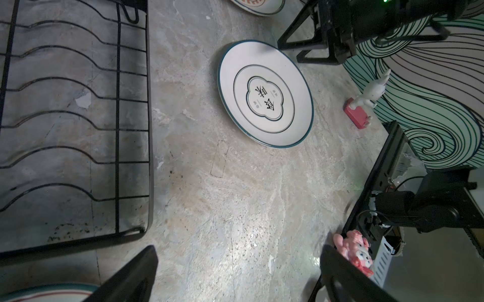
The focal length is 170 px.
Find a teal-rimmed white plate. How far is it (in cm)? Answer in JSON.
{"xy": [264, 91], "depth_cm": 32.7}
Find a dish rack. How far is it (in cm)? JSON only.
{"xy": [76, 141], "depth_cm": 18.6}
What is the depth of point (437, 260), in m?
0.427
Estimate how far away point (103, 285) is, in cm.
6.5
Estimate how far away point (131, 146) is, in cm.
21.0
